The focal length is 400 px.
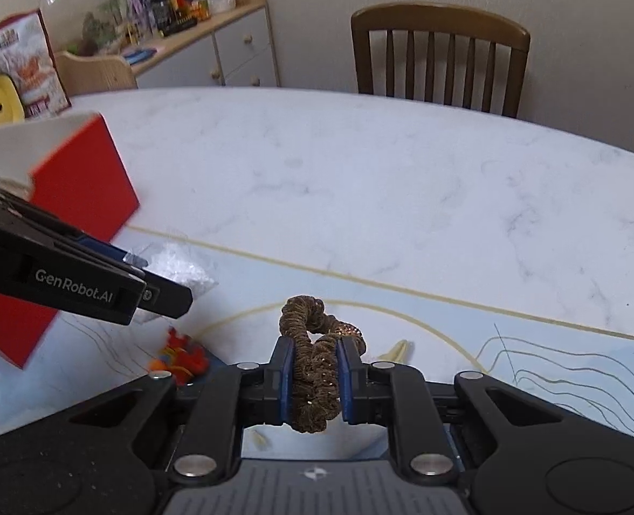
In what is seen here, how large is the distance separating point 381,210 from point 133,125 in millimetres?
410

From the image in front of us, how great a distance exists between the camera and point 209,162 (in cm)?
42.5

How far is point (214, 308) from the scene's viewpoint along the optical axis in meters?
0.284

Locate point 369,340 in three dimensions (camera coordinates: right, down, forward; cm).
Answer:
(3.3, 5.3, 25.4)

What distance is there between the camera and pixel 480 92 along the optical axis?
3.082 feet

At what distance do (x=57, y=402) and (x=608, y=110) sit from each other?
1.317 m

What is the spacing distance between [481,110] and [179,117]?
2.554 feet

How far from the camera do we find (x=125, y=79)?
65.8 centimetres

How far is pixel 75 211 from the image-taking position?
30.1 centimetres

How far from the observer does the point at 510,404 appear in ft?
0.252

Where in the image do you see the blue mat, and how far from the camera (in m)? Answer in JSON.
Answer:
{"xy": [587, 376], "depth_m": 0.210}

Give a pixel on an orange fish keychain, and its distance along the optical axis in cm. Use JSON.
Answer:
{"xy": [181, 357], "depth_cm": 23.8}

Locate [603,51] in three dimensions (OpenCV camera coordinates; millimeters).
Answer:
(771, -548, 774)

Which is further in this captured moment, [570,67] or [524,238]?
[570,67]

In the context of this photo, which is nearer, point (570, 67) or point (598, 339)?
point (598, 339)

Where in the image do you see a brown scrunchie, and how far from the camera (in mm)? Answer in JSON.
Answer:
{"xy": [315, 376], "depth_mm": 132}

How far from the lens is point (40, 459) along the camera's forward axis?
0.049m

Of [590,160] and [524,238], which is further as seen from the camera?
[590,160]

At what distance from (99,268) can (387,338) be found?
0.183m

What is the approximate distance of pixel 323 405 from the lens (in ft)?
0.426
